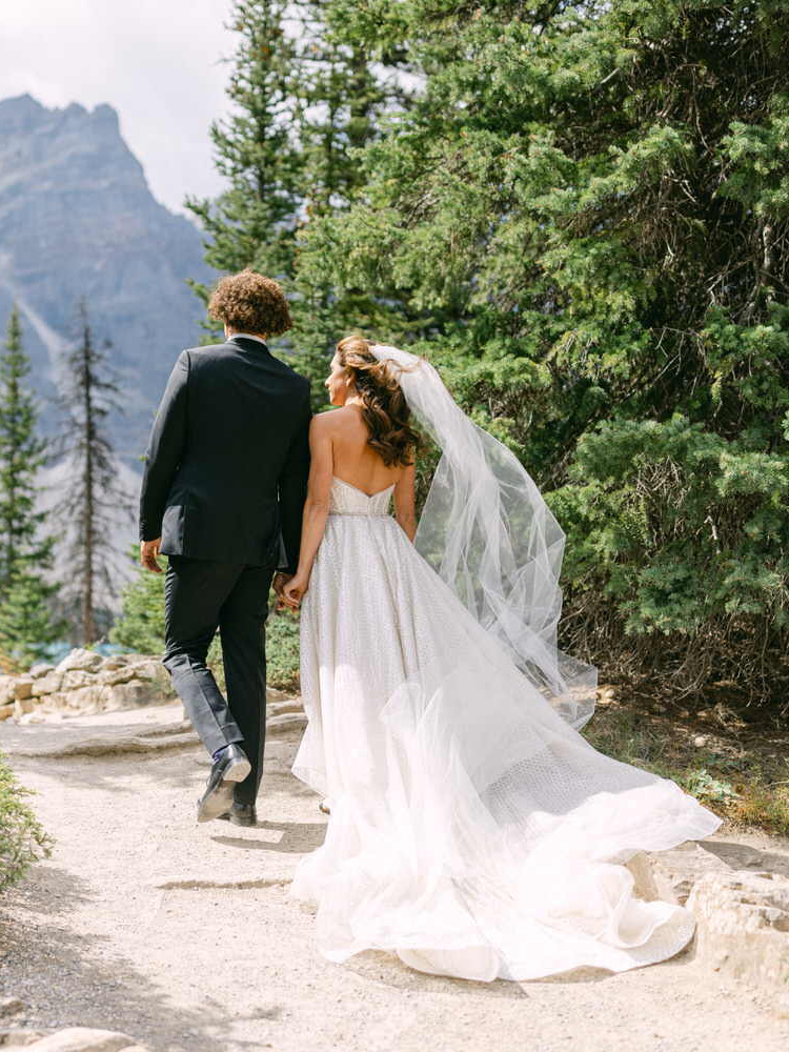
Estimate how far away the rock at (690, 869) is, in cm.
370.5
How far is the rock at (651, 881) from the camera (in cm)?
341.8
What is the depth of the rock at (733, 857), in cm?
424.4
